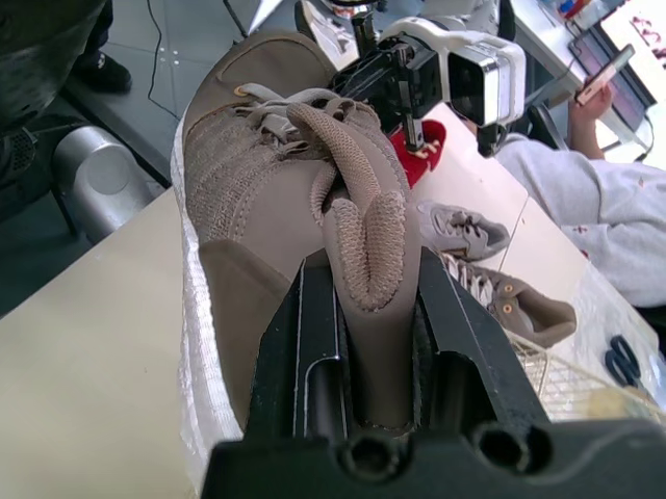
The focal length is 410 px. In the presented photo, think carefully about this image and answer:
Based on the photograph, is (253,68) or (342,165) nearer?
(342,165)

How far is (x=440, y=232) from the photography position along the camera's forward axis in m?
0.512

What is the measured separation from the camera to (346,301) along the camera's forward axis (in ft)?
0.226

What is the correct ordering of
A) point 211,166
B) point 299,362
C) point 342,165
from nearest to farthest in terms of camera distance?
point 299,362
point 342,165
point 211,166

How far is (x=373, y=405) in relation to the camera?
0.072 m

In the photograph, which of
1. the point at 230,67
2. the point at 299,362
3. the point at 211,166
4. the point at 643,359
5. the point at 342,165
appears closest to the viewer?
the point at 299,362

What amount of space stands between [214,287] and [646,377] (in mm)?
864

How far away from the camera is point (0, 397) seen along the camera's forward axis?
0.283 meters

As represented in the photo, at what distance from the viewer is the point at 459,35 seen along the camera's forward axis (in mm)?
267

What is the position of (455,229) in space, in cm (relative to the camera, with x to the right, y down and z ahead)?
(15.5, -2.2, 52.1)

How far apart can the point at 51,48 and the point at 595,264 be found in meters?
0.877

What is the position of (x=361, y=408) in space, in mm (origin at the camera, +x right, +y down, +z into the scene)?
(5, 29, 72)

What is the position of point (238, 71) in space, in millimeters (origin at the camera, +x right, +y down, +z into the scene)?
(-53, -98, 227)

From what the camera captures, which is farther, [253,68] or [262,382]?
[253,68]

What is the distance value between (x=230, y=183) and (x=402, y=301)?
83 millimetres

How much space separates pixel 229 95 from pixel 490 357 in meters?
0.188

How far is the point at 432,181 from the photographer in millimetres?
596

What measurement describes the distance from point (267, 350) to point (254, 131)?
0.363 feet

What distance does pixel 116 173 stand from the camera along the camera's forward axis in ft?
1.606

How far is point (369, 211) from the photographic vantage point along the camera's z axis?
0.077 metres

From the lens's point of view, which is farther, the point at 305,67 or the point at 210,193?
the point at 305,67

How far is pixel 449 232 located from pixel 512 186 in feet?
0.862

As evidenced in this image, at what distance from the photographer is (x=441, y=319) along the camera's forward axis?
6.5cm
